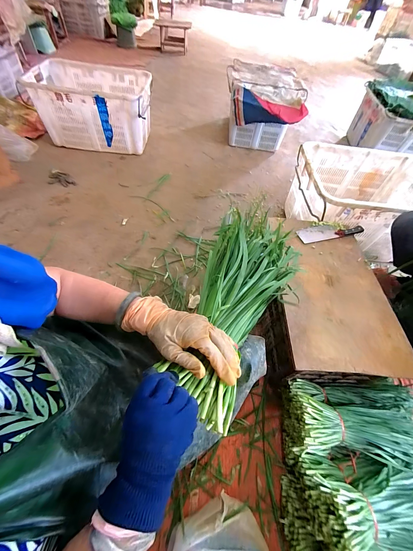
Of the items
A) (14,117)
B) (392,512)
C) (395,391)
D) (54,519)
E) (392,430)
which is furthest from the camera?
(14,117)

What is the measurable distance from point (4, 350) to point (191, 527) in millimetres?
631

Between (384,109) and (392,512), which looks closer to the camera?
(392,512)

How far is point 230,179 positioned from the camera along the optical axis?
149.4cm

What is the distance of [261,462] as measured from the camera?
0.657 m

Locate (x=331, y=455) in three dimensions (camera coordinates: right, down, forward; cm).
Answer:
(35.6, 51.1, 63.3)

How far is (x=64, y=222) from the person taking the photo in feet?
3.780

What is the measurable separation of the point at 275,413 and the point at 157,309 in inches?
25.41

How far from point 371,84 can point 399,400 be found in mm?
2347

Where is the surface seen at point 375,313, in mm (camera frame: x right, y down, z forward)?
(493, 112, 652)

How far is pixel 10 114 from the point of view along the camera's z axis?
167.2 cm

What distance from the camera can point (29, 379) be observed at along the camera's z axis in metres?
0.239

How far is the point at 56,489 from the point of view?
9.71 inches

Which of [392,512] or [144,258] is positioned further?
[144,258]

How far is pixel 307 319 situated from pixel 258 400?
0.345m

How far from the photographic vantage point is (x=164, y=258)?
107.9cm

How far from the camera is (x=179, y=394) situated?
0.869 feet

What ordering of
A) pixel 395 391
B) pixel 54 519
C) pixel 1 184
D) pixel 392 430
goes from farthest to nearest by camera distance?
1. pixel 1 184
2. pixel 395 391
3. pixel 392 430
4. pixel 54 519

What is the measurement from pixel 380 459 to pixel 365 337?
33.2 centimetres

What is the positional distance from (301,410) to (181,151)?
1.803 metres

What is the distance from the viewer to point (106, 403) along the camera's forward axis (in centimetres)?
31.2

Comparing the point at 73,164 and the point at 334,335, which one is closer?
the point at 334,335

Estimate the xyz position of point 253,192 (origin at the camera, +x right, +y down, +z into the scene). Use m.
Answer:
(0.294, -0.518, 1.392)
